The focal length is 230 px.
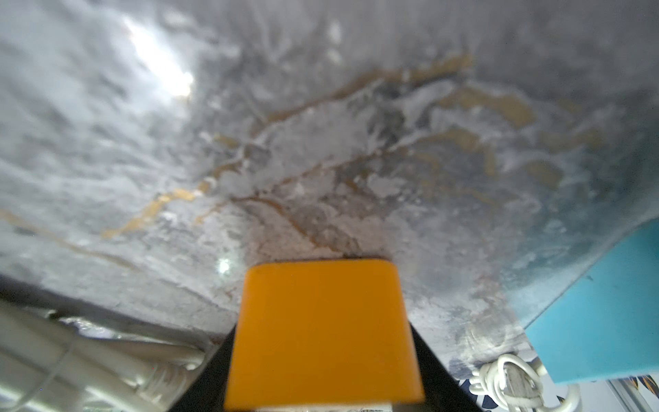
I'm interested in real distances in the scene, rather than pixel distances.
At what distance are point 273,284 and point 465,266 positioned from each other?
0.067 meters

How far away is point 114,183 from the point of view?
44mm

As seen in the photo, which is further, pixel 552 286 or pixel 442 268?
pixel 552 286

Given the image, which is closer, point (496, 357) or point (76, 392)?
point (76, 392)

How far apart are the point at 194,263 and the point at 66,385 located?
7.3 centimetres

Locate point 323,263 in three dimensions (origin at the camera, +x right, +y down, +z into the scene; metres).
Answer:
(0.000, 0.019, 0.069)

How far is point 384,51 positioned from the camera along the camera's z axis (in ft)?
0.101

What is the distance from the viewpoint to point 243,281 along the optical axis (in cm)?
7.7

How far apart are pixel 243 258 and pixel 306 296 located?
0.021m

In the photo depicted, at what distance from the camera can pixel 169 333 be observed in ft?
0.371

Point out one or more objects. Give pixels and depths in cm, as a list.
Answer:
- orange socket block (321, 302): 6.3 cm

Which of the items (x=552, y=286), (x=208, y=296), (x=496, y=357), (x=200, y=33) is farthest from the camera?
(x=496, y=357)

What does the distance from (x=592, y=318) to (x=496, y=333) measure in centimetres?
9.4

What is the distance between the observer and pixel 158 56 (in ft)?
0.097

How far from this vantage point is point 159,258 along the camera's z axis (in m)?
0.064

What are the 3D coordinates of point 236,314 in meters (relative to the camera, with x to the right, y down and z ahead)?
(-0.038, 0.049, 0.100)

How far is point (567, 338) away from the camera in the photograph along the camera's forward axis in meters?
0.120

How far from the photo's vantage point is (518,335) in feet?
0.606
